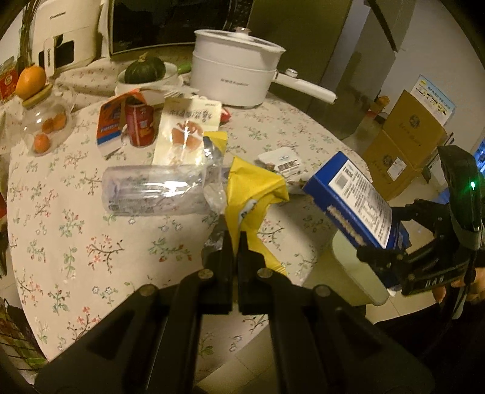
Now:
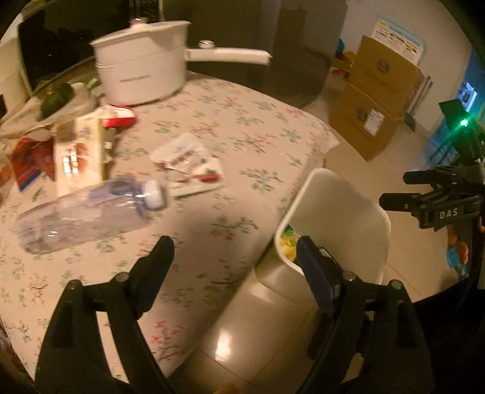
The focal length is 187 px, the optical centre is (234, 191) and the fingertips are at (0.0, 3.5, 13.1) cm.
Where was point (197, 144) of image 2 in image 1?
[297, 158]
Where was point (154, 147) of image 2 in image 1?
[252, 149]
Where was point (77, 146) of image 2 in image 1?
[190, 124]
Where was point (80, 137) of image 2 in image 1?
[194, 117]
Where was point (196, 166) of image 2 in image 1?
[293, 175]
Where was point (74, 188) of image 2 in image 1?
[177, 161]
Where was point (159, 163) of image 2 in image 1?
[269, 164]
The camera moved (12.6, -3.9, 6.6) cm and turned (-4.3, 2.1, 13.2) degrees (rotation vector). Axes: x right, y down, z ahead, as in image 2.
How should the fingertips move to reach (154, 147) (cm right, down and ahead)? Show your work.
Same point in image 1: (252, 149)
Lens distortion: too large to triangulate
Depth ≈ 27.4 cm
Right of the camera ≈ -12.9 cm
Down from the camera ≈ -7.0 cm
Offset = (right, down, depth) - fingertips = (-12.9, -7.0, 27.4) - (0.0, 3.5, 13.1) = (-12.9, -10.5, 14.3) cm
Between the fingers? no
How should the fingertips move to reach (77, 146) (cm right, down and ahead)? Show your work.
Same point in image 1: (190, 124)
Lens distortion: too large to triangulate
Depth ≈ 19.3 cm
Right of the camera ≈ -22.9 cm
Down from the camera ≈ -6.5 cm
Offset = (right, down, depth) - fingertips = (-22.9, -6.5, 19.3) - (0.0, 3.5, 13.1) = (-22.9, -10.0, 6.2) cm
Between the fingers? no
